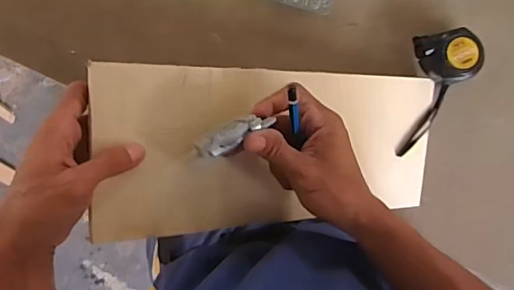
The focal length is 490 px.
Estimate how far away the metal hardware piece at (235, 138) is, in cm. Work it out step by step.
Opposite edges: (202, 157), (264, 117)
Actual size ≈ 5.8 cm
Size in pixels = √((264 - 202)² + (157 - 117)²) = 74 px
Distance from the camera = focal length · actual size / size in pixels = 490 · 5.8 / 74 = 38.4 cm
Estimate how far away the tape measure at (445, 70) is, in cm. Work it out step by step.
Opposite edges: (418, 35), (400, 157)
Actual size ≈ 13.9 cm
Size in pixels = √((418 - 400)² + (157 - 35)²) = 123 px
Distance from the camera = focal length · actual size / size in pixels = 490 · 13.9 / 123 = 55.4 cm
